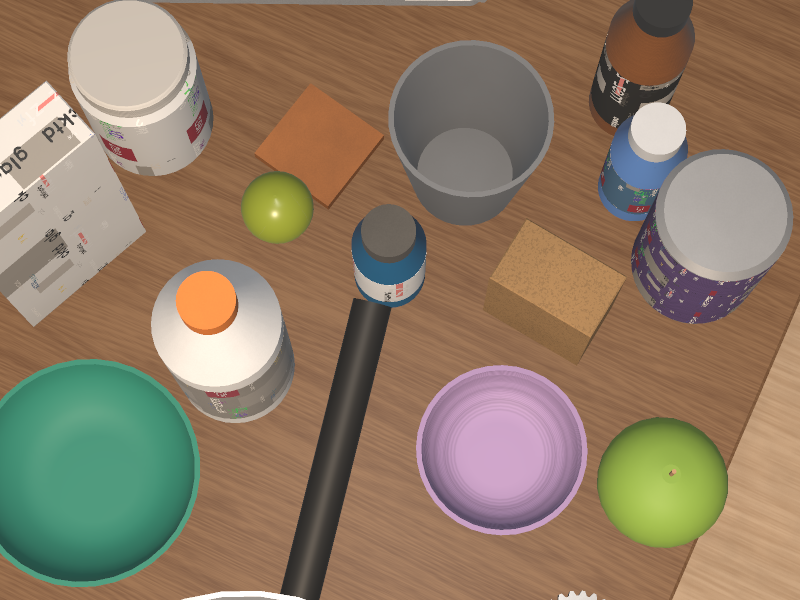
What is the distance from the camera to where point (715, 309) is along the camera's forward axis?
98.4 cm

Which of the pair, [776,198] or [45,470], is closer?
[776,198]

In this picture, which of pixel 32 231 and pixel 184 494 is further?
pixel 184 494

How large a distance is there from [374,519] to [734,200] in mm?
273

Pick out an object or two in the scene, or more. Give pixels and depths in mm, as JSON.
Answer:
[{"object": "bottle", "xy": [224, 340], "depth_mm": 877}]

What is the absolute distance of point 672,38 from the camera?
0.924m

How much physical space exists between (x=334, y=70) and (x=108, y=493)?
290mm

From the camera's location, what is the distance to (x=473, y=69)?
0.980 metres

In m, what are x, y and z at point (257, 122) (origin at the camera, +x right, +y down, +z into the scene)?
(-0.087, -0.108, 1.052)

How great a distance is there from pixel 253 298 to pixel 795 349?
110.2 centimetres

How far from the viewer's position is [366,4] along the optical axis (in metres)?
1.067

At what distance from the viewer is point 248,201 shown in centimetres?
100.3

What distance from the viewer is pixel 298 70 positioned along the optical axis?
41.74 inches

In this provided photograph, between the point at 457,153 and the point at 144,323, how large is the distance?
0.213 m

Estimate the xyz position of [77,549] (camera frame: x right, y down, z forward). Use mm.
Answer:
(-184, 142, 984)

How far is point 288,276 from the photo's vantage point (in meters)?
1.030

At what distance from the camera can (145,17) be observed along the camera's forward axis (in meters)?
0.946

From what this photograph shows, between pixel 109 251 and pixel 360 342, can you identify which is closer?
pixel 360 342
